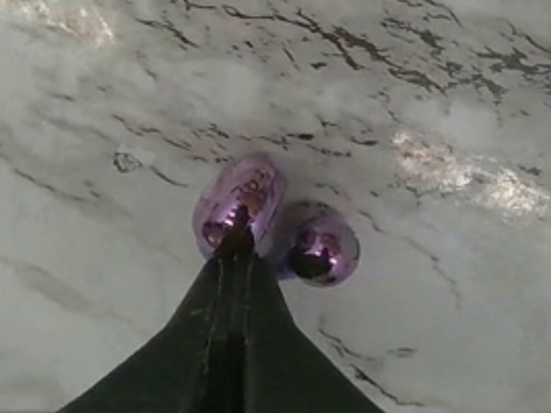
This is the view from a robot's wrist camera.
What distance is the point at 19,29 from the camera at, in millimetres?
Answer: about 135 mm
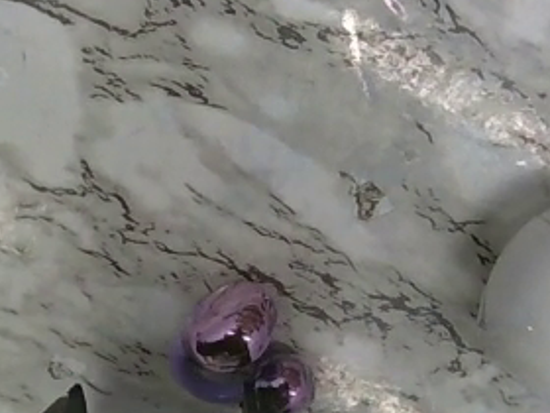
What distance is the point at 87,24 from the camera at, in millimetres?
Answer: about 138 mm
